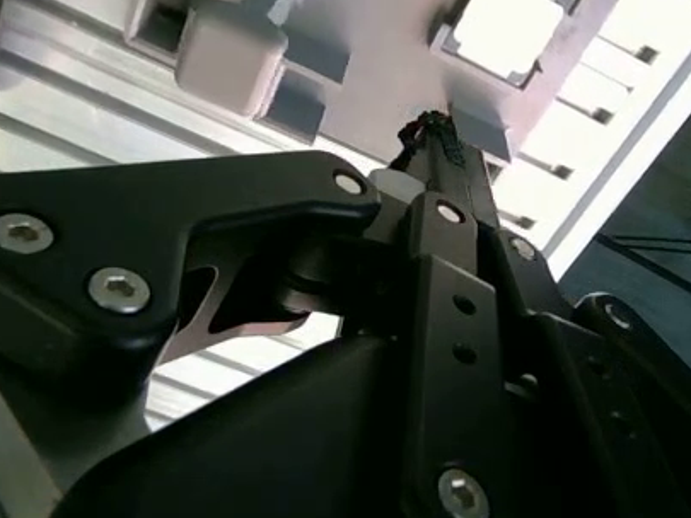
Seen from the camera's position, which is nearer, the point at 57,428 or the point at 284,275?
the point at 57,428

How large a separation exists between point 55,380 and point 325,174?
0.180 ft

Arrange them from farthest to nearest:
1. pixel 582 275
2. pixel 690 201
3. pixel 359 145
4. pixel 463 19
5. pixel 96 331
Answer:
1. pixel 582 275
2. pixel 690 201
3. pixel 359 145
4. pixel 463 19
5. pixel 96 331

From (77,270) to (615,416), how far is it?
0.223ft

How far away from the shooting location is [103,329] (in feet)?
0.242

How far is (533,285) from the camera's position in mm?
116

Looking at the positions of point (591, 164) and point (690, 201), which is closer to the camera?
point (591, 164)

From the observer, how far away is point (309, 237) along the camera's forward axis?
110 mm

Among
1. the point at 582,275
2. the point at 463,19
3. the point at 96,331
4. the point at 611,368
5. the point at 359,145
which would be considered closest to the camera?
the point at 96,331

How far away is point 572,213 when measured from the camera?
0.399 meters

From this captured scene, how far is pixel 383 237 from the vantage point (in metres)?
0.115

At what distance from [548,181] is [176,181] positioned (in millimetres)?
324

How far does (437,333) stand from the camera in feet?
0.288

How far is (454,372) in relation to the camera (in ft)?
0.271

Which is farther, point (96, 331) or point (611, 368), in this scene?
point (611, 368)

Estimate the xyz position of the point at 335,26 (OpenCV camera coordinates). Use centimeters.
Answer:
(-0.5, -11.9, 34.0)

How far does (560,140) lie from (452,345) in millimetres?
314

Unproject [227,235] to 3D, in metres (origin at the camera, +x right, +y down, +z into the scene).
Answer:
(-0.017, -0.003, 0.098)

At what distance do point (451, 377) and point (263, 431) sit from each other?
2.3 cm

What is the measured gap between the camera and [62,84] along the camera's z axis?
15.03 inches

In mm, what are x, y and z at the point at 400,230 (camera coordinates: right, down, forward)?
(10, -5, 120)

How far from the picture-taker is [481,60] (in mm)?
328
